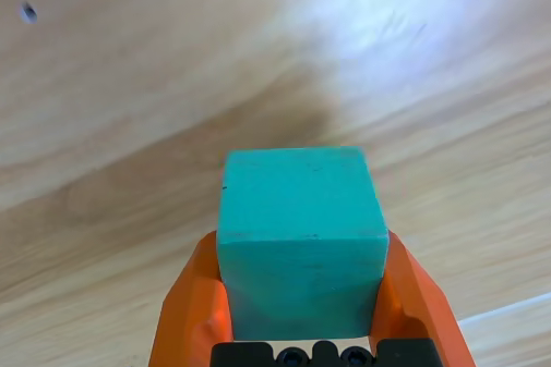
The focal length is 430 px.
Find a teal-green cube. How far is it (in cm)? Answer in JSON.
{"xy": [303, 236], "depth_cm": 10.1}
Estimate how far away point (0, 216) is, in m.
0.166
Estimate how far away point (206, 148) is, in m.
0.153
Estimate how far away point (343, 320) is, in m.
0.118
